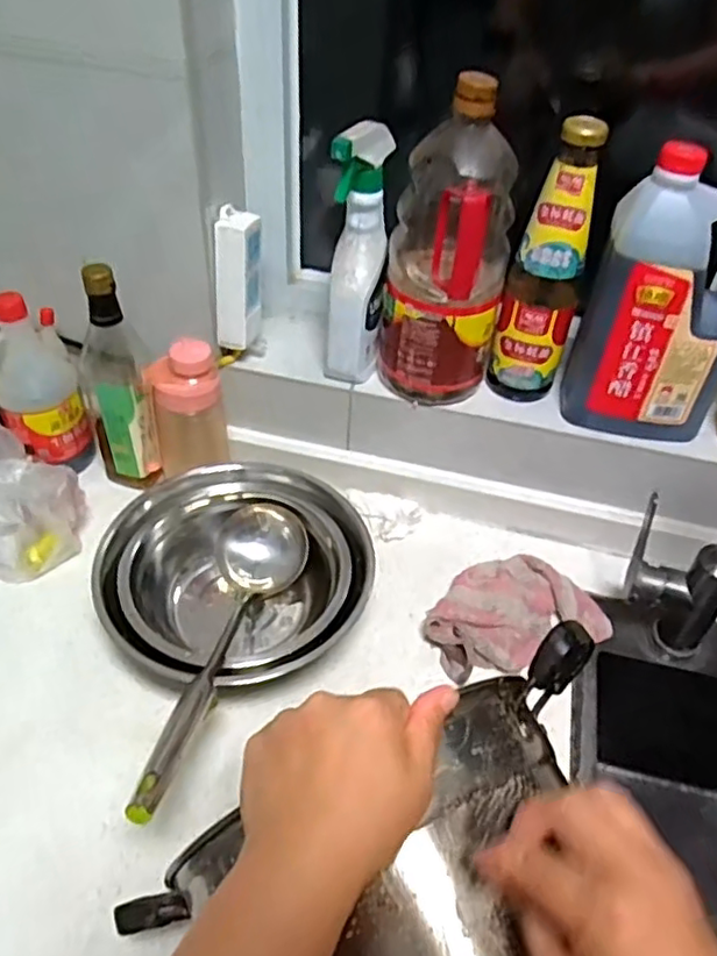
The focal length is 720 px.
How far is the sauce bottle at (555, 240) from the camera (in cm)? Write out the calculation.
Endpoints: (582, 115), (517, 401)
Real size ≈ 28.1 cm
Size in the image = √((582 - 517)² + (401 - 115)²) = 293 px
Depth = focal length × real size / size in the image = 720 × 28.1 / 293 = 69.1 cm
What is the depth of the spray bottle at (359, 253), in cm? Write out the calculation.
Endpoints: (364, 121), (345, 383)
Real size ≈ 25.8 cm
Size in the image = √((364 - 345)² + (383 - 121)²) = 263 px
Depth = focal length × real size / size in the image = 720 × 25.8 / 263 = 70.6 cm
